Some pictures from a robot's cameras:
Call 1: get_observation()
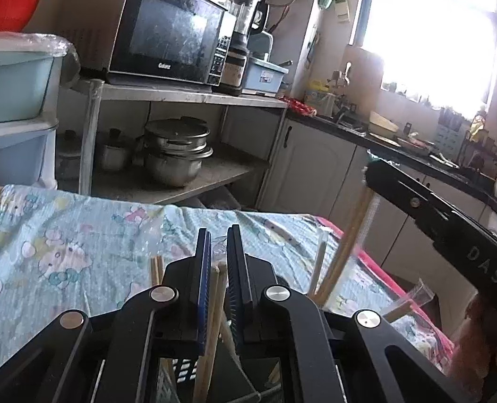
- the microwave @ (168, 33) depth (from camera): 63.8 cm.
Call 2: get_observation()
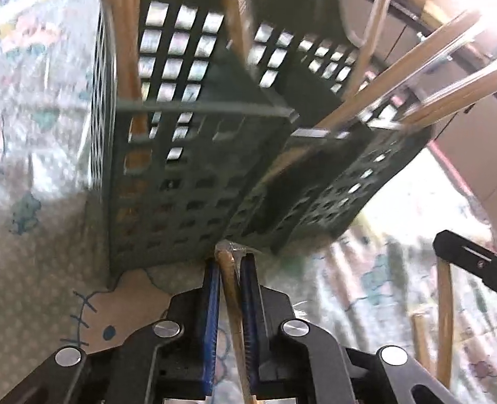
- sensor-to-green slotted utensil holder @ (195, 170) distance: 11.0 cm.
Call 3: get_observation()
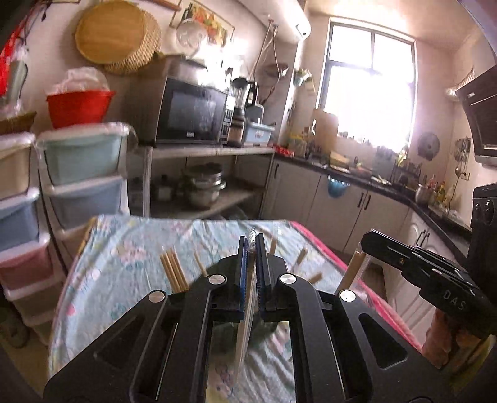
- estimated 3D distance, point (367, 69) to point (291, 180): 166.0 cm.
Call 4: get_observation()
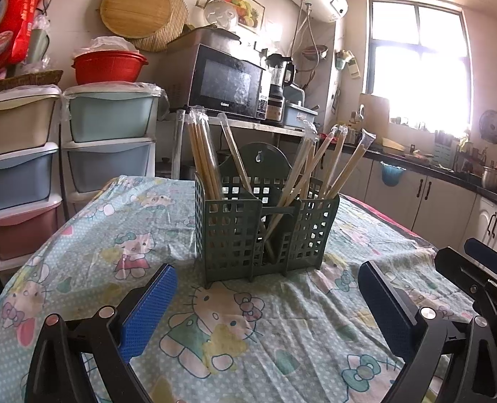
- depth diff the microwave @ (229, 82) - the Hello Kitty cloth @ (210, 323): 64.2 cm.
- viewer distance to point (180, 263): 27.4 cm.
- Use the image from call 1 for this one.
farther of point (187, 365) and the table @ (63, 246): The table @ (63, 246).
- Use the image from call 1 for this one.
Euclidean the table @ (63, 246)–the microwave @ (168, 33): 57.5 cm.
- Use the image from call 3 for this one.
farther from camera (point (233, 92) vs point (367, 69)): Point (367, 69).
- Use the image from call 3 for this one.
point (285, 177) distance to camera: 160.2 cm.
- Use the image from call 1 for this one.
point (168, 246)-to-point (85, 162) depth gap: 9.7 cm.
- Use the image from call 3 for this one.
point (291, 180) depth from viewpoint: 158.0 cm.
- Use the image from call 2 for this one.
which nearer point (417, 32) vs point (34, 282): Point (34, 282).
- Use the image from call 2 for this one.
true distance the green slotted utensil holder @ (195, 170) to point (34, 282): 10.0 cm.
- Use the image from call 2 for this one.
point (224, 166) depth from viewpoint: 11.4 cm.
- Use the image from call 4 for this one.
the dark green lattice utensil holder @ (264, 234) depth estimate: 25.9 cm.
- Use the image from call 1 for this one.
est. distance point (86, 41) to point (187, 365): 70.5 cm.
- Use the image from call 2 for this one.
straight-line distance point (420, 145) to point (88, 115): 23.0 cm.
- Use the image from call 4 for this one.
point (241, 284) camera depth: 25.3 cm.
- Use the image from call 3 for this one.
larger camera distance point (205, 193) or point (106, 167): Point (205, 193).
